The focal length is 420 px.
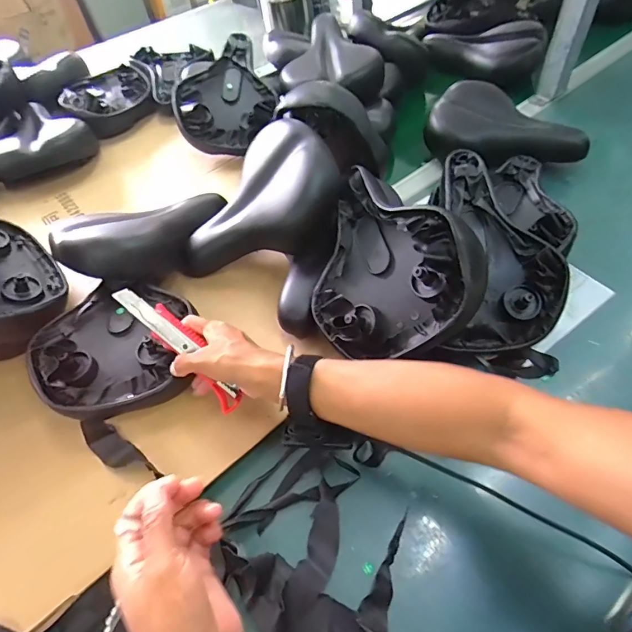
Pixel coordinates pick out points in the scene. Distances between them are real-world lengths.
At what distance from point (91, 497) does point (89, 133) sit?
66.3 cm

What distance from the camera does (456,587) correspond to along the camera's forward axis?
51.6 cm

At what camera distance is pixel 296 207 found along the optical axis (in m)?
0.498

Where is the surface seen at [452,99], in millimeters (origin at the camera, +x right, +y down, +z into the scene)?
(245, -390, 747)

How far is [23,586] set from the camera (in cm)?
37.8

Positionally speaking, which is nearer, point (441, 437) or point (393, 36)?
point (441, 437)

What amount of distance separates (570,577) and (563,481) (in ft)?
0.680

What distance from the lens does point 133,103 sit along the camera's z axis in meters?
0.867

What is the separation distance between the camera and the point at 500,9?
1.051 meters

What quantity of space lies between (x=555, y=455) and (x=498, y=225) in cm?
30.7

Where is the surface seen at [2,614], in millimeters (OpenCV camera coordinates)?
(-276, 264, 365)

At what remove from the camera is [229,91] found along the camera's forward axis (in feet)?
2.556

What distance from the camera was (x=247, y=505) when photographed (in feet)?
1.408

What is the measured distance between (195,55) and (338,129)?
59.8cm

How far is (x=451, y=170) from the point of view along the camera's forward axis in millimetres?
533

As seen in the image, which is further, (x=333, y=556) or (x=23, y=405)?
(x=23, y=405)

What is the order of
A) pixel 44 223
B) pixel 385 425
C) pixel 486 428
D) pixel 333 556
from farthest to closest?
pixel 44 223 → pixel 333 556 → pixel 385 425 → pixel 486 428

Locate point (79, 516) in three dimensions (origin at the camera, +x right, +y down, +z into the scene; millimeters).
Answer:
(-236, 200, 414)

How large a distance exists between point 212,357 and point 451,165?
1.280ft

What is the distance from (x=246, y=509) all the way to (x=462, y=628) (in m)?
0.321

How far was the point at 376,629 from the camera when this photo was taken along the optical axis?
0.354 m

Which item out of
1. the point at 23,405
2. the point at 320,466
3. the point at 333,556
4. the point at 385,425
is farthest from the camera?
the point at 23,405

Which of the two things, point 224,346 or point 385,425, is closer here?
point 385,425
